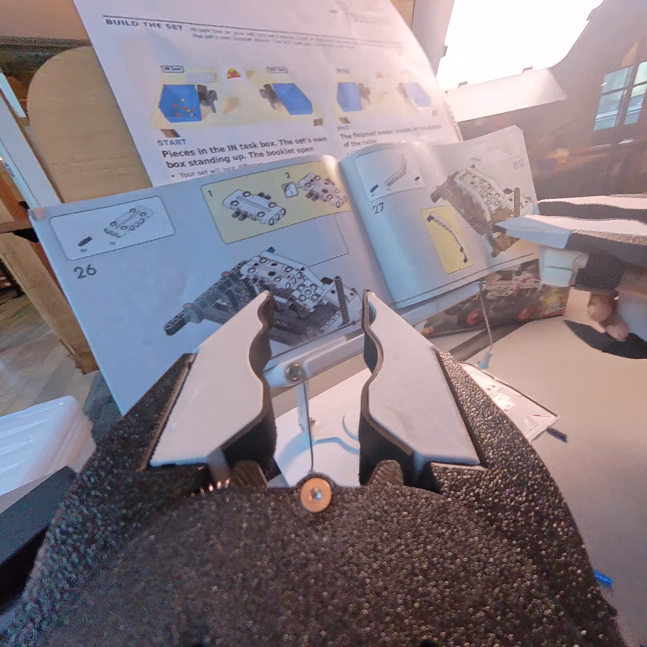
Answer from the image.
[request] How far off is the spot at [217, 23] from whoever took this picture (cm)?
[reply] 19.2 centimetres
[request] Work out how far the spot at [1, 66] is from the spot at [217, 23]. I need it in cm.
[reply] 423.7 centimetres
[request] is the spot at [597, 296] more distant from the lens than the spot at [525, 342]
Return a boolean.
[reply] false
